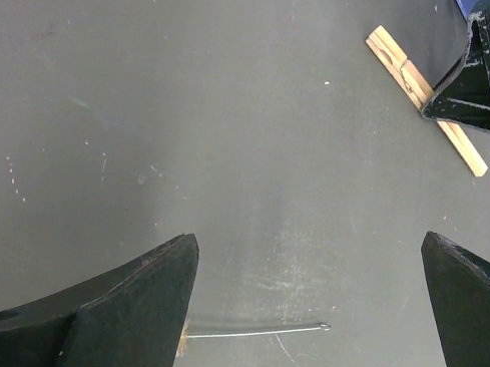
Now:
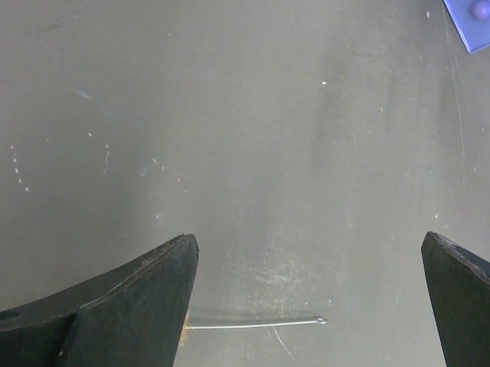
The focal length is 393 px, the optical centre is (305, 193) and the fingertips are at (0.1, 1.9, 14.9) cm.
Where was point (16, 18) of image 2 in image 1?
[10, 26]
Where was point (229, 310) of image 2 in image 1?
[230, 317]
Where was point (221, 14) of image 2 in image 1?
[220, 15]
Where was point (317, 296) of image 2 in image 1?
[320, 302]
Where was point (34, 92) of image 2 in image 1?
[29, 101]
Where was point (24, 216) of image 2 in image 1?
[22, 226]
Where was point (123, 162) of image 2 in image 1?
[121, 170]
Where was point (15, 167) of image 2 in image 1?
[12, 178]
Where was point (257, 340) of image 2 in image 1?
[258, 347]
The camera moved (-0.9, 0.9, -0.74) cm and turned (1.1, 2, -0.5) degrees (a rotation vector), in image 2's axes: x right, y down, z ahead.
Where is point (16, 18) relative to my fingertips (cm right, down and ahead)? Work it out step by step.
Same point in image 1: (10, 26)
Lens distortion: small
Without the rotation = (10, 26) rotated by (-1.1, -2, 0.5) degrees = (-8, 28)
Parallax in x = -8 − 16 = -24 px
Pixels from centre = -8 − 305 = -313 px
Depth = (focal length × move right − pixels from centre × move ahead) / parallax = (393 × (-0.9) − (-313) × (-0.74)) / (-24) = (-353.7 − 231.62) / (-24) = -585.32 / (-24) = 24.4 cm
Right of the camera ≈ -18.2 cm
Down from the camera ≈ -11.0 cm
From the fingertips = (right, down, depth) − fingertips = (-18.2, -11.0, 24.4) − (0.1, 1.9, 14.9) = (-18.3, -12.9, 9.5) cm
Between the fingers? no
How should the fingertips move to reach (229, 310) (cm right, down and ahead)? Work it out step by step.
Same point in image 1: (230, 317)
Lens distortion: small
Without the rotation = (230, 317) rotated by (-1.1, -2, 0.5) degrees = (214, 326)
Parallax in y = 326 − 310 = 16 px
Pixels from centre = 326 − 193 = 133 px
Depth = (focal length × move down − pixels from centre × move ahead) / parallax = (393 × 0.9 − 133 × (-0.74)) / 16 = (353.7 − (-98.42)) / 16 = 452.12 / 16 = 28.3 cm
Right of the camera = (x − centre x) × depth / focal length = (229 − 305) × 28.3 / 393 = -5.5 cm
Down from the camera = (y − centre y) × depth / focal length = (310 − 193) × 28.3 / 393 = 8.4 cm
From the fingertips = (right, down, depth) − fingertips = (-5.5, 8.4, 28.3) − (0.1, 1.9, 14.9) = (-5.6, 6.5, 13.4) cm
Between the fingers? no
